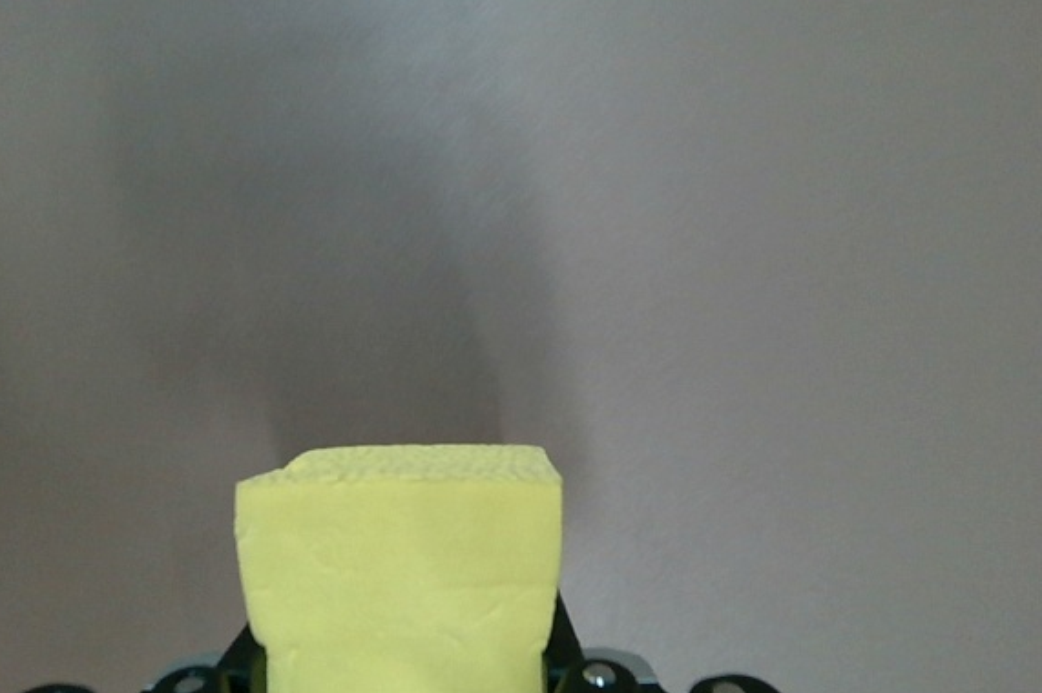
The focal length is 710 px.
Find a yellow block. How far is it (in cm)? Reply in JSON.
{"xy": [398, 566], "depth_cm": 12.0}
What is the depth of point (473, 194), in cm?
23.3
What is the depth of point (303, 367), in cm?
22.9
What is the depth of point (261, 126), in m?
0.237
